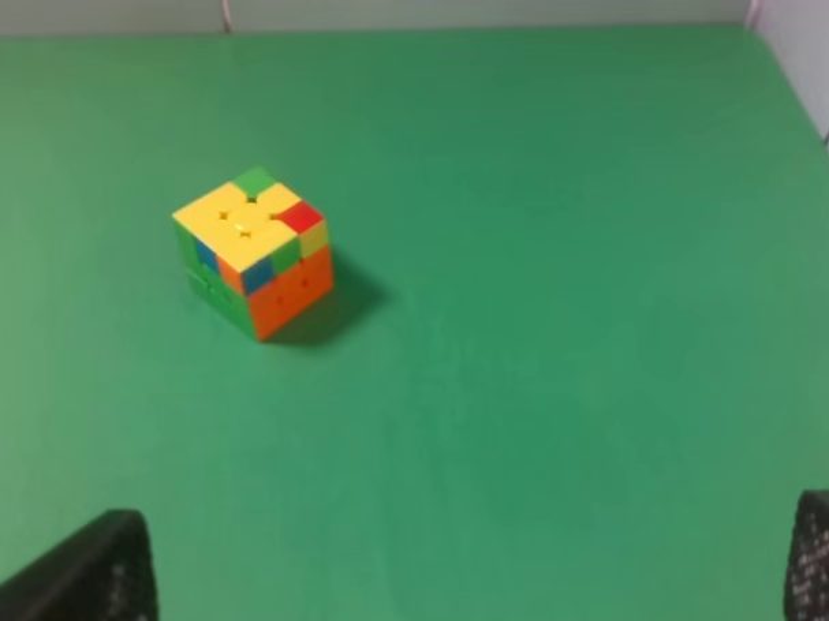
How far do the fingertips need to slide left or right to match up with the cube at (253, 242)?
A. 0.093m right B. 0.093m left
B
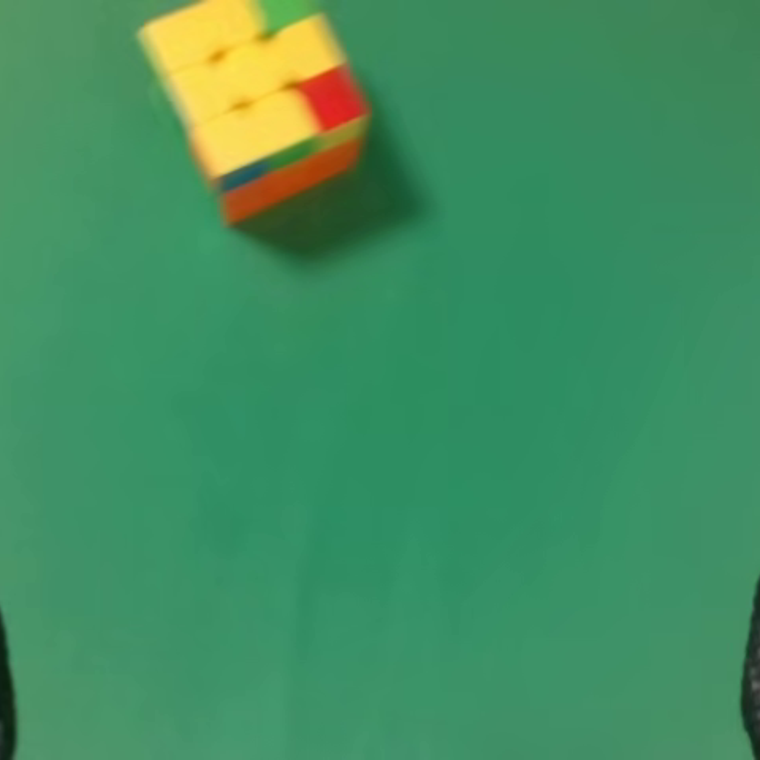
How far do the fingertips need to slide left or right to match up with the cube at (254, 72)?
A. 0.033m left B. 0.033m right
A
